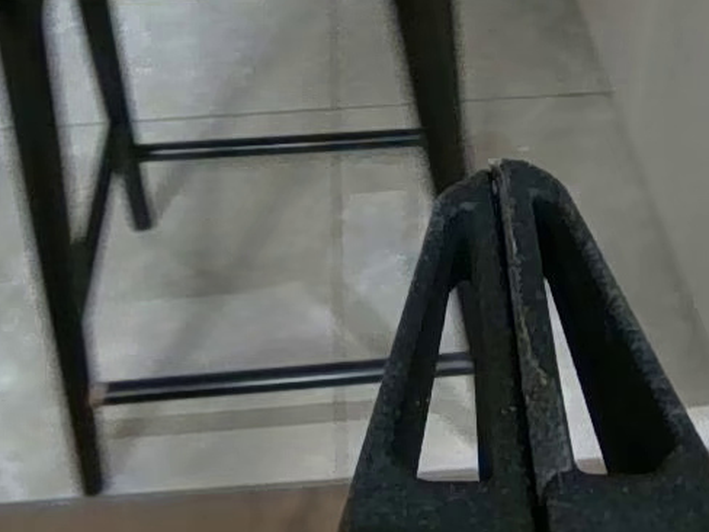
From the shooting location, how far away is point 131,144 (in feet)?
3.498

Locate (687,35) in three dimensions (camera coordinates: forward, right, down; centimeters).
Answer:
(86.4, 31.8, -22.0)

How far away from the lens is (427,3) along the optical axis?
24.33 inches

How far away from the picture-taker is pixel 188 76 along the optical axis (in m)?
1.425

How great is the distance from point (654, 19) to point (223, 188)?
0.584 metres

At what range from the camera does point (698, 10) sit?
0.830m

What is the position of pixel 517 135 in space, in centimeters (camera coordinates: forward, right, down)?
(127.4, 22.6, -18.0)

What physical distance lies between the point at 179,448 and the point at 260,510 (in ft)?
0.373

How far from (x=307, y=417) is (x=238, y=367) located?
0.104 m

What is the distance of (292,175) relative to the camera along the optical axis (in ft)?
4.085

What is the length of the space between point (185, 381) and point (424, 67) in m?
0.379

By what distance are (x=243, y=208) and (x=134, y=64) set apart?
391 millimetres

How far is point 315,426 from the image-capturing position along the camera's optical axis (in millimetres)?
968

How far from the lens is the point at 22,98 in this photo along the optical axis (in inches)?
25.99

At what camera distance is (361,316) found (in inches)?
42.07

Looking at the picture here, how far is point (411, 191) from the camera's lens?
1.212 m

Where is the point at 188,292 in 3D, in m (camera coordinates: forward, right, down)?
(1.113, -0.193, 0.030)
